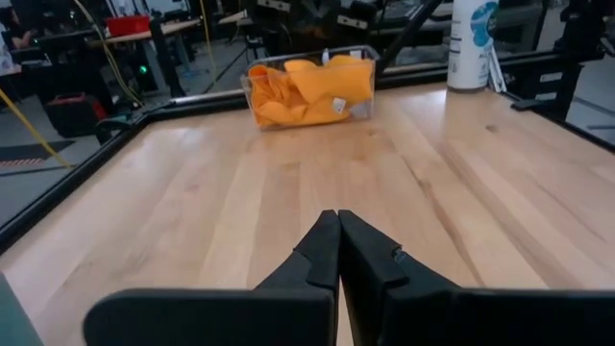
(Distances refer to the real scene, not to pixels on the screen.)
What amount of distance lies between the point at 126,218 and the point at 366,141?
13.80 inches

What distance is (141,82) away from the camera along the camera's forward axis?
4.450 m

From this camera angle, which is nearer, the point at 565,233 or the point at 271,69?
the point at 565,233

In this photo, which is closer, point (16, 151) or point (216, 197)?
point (216, 197)

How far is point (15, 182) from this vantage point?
8.610 feet

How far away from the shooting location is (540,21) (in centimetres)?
242.1

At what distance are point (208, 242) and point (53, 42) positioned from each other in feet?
14.144

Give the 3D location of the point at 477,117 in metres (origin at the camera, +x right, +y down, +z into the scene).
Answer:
(0.273, -0.095, 0.507)

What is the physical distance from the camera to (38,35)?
11.106 ft

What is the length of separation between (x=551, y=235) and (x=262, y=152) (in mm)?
383

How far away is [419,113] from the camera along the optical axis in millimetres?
552

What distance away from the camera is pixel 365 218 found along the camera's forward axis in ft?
1.082

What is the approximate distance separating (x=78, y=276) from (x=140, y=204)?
0.122 m

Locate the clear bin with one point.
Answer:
[312,56]

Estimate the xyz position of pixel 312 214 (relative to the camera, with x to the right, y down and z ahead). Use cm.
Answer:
(0.3, 4.3, 34.8)

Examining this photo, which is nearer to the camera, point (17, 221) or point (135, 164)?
point (17, 221)

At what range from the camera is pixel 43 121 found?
154.08 inches

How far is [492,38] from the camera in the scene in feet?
1.832
